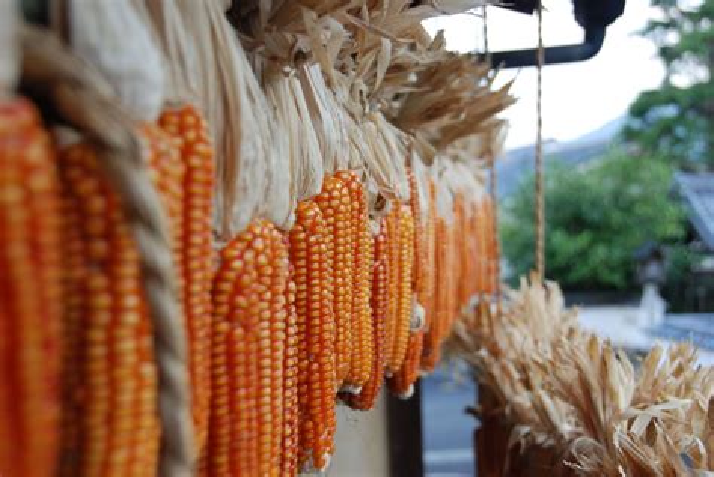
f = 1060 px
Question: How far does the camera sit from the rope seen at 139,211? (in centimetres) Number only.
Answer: 51.4

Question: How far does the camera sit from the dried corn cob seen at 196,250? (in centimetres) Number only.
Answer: 55.8

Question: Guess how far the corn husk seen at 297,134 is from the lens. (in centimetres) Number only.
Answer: 67.0

